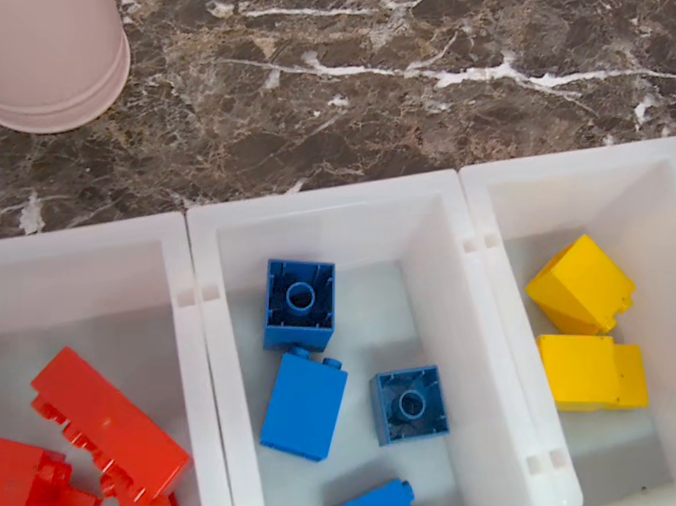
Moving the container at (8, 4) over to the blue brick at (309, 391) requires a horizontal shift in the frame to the right.
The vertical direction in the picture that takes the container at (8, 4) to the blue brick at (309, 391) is down.
